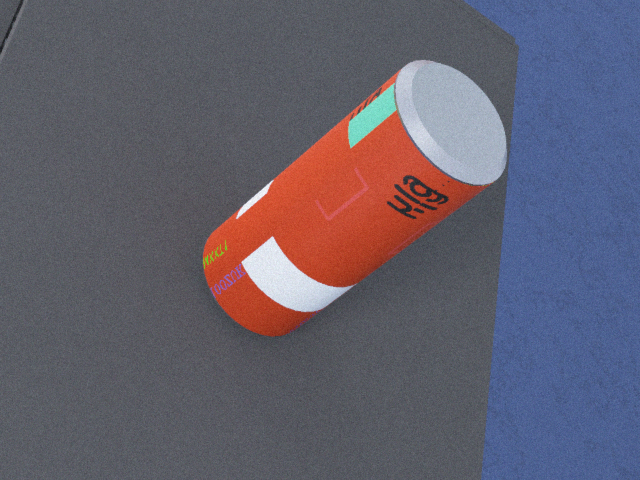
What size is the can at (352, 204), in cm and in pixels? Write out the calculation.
True size ≈ 13.8 cm
Endpoints: (224, 311), (484, 95)
Size in pixels = √((484 - 224)² + (311 - 95)²) = 338 px
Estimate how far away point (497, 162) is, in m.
0.547
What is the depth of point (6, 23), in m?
0.634
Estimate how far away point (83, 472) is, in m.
0.537
